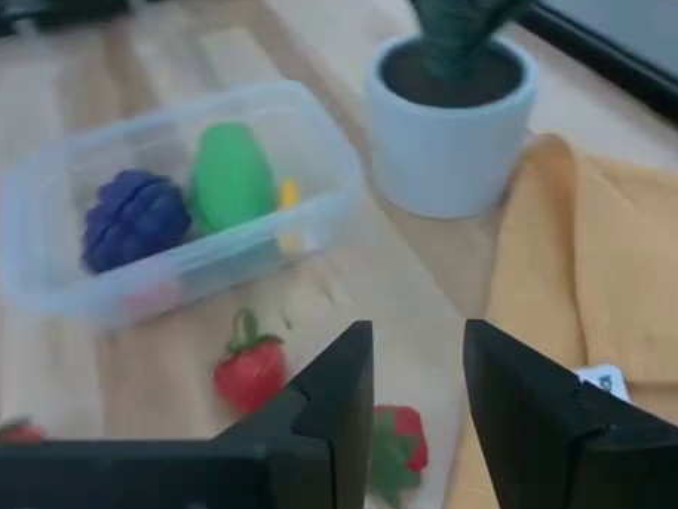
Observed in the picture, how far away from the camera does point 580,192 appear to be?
25.1cm

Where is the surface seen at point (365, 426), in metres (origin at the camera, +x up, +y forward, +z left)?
(-0.030, 0.084, -0.005)

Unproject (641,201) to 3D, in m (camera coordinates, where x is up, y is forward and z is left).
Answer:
(0.032, 0.273, -0.180)

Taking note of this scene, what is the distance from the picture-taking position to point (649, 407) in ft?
0.65

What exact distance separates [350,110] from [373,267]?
0.16m

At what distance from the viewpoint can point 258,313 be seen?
0.26 meters

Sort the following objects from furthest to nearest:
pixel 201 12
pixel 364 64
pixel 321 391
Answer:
pixel 201 12
pixel 364 64
pixel 321 391

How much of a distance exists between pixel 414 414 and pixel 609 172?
0.20m

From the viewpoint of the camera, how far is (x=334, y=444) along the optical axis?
5.9cm

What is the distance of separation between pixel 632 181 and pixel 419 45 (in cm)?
15.6

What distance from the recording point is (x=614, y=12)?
1.481 feet

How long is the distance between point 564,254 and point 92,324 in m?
0.26

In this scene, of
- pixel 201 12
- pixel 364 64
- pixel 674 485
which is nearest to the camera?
pixel 674 485

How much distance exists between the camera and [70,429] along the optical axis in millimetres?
229

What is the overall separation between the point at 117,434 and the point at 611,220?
0.27 meters

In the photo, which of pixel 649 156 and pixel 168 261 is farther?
pixel 649 156

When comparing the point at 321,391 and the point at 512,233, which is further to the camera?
the point at 512,233

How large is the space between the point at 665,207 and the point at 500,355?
9.91 inches

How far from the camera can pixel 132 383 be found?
24.1 centimetres

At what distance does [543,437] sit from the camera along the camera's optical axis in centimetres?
6.6

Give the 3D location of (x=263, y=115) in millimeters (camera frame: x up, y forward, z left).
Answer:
(91, 319, 49)

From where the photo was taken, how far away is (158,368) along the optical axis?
24.4 cm
